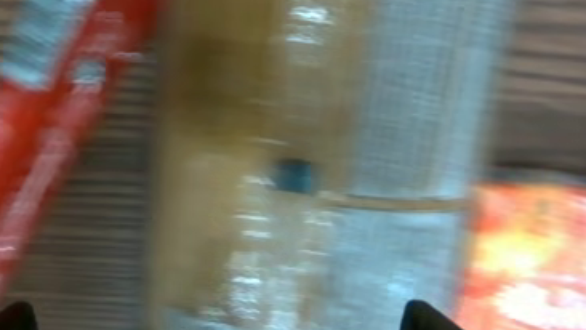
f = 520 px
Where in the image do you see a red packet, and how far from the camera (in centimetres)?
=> (8,162), 14.3 centimetres
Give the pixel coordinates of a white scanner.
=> white scanner not found
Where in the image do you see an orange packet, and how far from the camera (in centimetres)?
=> (569,282), 14.7 centimetres
